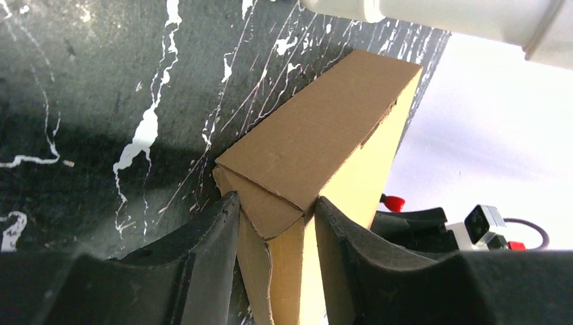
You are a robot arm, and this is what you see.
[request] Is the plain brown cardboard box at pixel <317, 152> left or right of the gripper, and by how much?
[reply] 0.023 m right
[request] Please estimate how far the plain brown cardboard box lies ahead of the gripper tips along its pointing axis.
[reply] 0.031 m
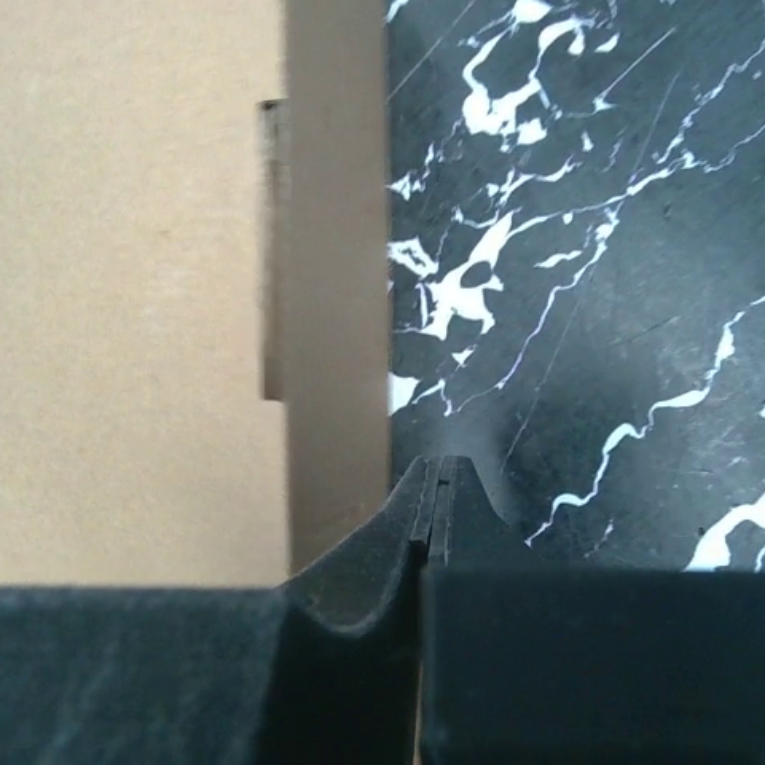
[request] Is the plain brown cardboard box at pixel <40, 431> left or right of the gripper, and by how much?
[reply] 0.123 m left
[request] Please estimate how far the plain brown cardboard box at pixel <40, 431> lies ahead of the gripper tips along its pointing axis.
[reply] 0.043 m
